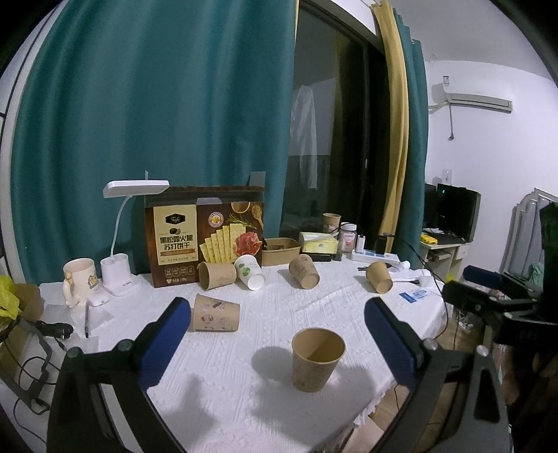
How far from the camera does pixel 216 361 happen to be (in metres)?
0.305

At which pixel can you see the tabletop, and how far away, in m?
(279, 314), 0.455 m

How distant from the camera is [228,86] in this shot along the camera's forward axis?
555mm

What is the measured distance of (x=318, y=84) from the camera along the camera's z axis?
4.455ft

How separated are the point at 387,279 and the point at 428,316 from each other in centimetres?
16.1

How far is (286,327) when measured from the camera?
41.0 centimetres

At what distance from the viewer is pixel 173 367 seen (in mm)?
271

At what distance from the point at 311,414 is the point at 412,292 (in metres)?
0.488

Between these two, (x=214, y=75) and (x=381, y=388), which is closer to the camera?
(x=381, y=388)

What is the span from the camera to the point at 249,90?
56.4 centimetres

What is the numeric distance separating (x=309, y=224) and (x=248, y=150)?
1058 millimetres

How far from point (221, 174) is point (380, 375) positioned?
689mm

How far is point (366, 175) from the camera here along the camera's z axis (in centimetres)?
122.9

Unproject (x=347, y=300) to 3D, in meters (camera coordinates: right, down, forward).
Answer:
(0.183, 0.162, 0.512)

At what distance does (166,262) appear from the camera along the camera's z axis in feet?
1.636

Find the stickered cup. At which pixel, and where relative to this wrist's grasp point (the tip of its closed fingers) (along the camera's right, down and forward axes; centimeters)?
(216,314), offset (-10.7, 10.2, 22.6)

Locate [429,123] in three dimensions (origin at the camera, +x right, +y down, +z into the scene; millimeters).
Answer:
(1601, -1189, 1575)

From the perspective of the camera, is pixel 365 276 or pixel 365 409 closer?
pixel 365 409

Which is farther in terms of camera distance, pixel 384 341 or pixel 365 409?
pixel 365 409
